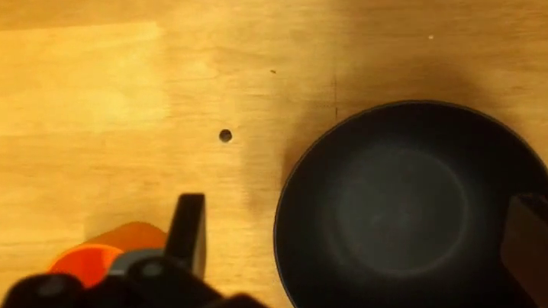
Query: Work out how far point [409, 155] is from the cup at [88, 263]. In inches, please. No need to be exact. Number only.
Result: 9
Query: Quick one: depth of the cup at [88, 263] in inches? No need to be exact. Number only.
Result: 14
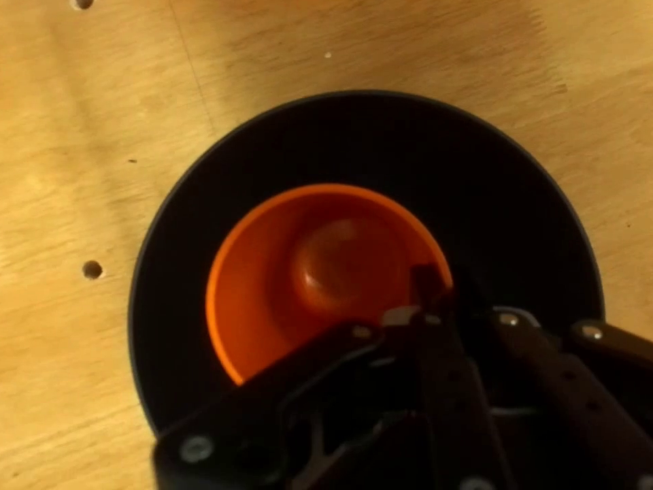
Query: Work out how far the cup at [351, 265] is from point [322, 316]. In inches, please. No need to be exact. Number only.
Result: 1
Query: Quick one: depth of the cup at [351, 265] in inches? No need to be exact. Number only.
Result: 8
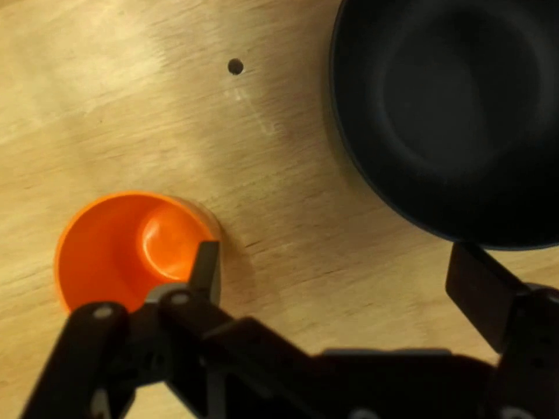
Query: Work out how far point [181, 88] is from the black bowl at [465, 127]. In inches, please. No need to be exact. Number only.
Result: 7
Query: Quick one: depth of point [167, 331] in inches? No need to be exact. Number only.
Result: 4
